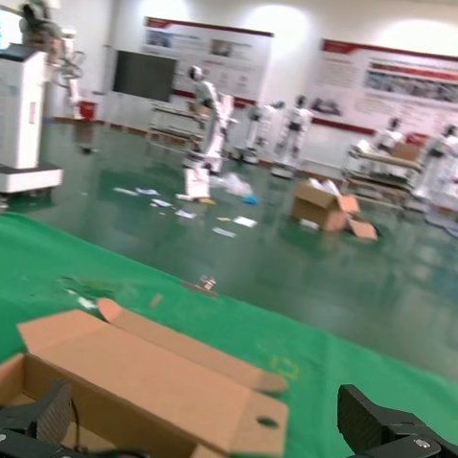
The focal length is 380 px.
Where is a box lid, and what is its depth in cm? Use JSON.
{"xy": [232, 419], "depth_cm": 39.9}
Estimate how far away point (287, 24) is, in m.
5.848
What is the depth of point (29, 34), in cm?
281.4
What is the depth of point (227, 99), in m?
5.292
